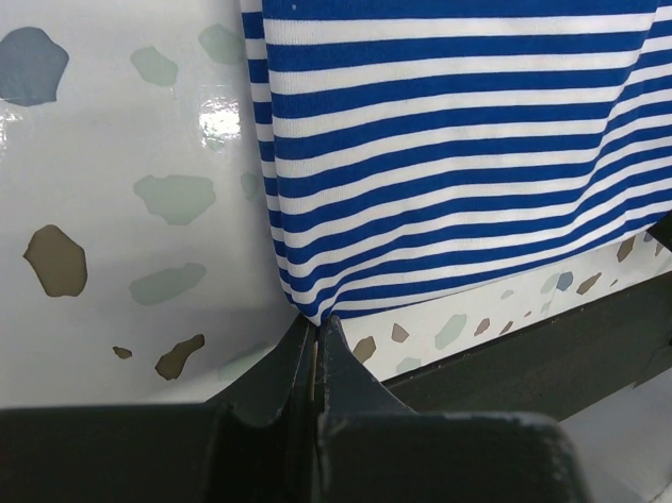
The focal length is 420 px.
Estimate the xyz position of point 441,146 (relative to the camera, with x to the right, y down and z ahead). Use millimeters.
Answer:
(32, -32, 125)

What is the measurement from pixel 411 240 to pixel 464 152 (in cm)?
3.3

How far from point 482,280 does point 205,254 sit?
0.345ft

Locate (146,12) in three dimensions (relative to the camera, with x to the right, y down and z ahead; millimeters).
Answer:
(-40, -51, 88)

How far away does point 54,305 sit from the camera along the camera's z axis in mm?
109

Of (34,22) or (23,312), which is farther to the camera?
(23,312)

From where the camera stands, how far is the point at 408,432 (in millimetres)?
32

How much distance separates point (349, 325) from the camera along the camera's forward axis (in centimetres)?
16.3

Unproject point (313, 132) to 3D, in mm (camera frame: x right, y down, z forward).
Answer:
(-6, -30, 103)

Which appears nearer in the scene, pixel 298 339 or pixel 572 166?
pixel 298 339

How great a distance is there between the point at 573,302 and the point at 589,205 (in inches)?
3.73

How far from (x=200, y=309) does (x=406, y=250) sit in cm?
6.9

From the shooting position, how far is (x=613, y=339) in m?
0.29

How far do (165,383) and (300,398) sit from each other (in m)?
0.08

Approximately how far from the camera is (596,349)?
0.28 m

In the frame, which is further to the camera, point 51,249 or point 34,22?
point 51,249

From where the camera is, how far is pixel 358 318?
163mm

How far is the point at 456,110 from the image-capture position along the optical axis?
0.12m

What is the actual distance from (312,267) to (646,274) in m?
0.26

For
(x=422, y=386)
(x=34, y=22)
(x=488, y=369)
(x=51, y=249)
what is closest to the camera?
(x=34, y=22)

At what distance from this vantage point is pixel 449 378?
0.21 meters

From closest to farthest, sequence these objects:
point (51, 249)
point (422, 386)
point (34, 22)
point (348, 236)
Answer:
point (34, 22)
point (51, 249)
point (348, 236)
point (422, 386)

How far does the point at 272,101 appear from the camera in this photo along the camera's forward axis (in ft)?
0.32
